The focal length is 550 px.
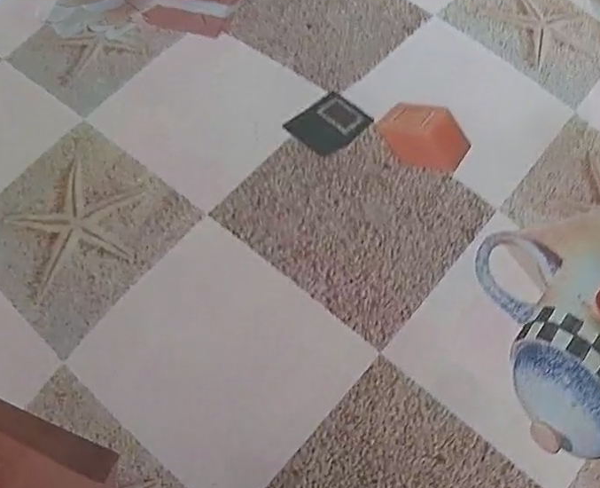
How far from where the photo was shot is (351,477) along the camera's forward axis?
0.131 meters

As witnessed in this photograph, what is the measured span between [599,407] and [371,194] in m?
0.095

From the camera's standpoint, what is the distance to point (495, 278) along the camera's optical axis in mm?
156

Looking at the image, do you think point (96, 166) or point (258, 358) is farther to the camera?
point (96, 166)

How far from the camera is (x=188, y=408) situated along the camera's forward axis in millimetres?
139

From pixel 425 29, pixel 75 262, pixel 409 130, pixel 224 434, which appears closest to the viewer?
pixel 224 434

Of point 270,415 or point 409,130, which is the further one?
point 409,130

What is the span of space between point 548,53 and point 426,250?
111 mm

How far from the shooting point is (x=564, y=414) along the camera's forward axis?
138 mm

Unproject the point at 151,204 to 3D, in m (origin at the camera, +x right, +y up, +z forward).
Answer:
(-0.047, 0.014, 0.169)

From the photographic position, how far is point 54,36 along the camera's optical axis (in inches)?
8.27

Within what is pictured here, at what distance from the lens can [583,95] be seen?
0.623ft

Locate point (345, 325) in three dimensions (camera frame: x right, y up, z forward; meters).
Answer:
(0.013, -0.023, 0.150)

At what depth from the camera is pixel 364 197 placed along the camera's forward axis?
169 millimetres

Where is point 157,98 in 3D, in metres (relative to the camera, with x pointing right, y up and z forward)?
(-0.051, 0.054, 0.189)

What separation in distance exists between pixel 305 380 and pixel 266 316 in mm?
21

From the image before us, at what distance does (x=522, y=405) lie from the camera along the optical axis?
5.48 inches

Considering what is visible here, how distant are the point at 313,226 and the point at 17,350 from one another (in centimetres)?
9.8

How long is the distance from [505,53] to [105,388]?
187 mm

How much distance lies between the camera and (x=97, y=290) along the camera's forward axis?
0.155m

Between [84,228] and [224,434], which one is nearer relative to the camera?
[224,434]

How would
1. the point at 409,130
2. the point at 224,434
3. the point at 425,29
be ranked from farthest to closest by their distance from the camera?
the point at 425,29 → the point at 409,130 → the point at 224,434

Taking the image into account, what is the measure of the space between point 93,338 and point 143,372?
1.9 cm
